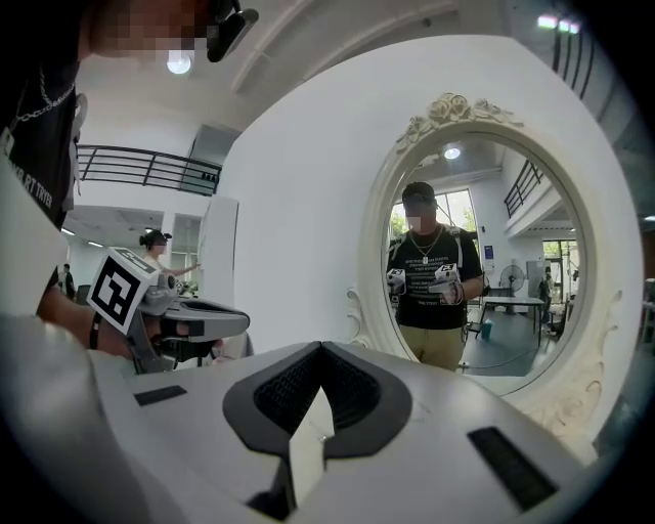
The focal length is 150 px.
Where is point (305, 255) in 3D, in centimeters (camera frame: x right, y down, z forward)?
(-6.9, -3.1, 56.6)

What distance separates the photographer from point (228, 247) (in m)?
1.221

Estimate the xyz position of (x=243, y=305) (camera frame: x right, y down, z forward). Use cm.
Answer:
(-59.6, 30.7, 103.8)

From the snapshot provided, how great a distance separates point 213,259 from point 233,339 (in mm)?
664

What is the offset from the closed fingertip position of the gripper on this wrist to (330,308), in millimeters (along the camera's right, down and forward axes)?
(25, 88, 368)

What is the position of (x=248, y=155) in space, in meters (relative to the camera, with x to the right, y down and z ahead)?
(-0.790, -1.131, 1.315)

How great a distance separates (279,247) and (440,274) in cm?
62.4

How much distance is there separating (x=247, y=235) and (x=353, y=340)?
99.0 cm

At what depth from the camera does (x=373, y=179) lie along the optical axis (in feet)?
1.258

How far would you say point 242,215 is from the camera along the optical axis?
3.812ft

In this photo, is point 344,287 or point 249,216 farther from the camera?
point 249,216

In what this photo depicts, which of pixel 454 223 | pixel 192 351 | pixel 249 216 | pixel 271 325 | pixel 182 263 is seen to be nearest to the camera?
pixel 192 351

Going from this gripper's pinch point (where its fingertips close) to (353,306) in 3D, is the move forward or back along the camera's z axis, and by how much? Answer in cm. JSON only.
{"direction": "forward", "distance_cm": 27.7}

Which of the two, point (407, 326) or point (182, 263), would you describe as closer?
point (407, 326)

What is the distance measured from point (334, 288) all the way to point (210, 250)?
3.858 ft

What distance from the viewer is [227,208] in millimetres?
1215

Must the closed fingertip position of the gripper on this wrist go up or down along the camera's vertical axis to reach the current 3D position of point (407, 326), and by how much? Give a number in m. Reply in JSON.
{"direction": "down", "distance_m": 0.091}

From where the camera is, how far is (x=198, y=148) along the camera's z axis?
276.1 centimetres

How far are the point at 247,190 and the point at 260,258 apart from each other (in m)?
0.706

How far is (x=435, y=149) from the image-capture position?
0.875 feet

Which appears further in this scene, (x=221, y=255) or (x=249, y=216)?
(x=221, y=255)

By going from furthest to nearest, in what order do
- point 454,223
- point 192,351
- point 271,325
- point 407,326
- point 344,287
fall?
1. point 271,325
2. point 344,287
3. point 407,326
4. point 454,223
5. point 192,351

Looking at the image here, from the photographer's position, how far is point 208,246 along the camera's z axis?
3.586ft

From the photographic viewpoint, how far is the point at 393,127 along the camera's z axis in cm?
33.6

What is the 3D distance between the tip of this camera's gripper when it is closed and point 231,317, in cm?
12.6

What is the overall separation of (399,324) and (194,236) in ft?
15.380

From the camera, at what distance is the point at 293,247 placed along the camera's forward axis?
622mm
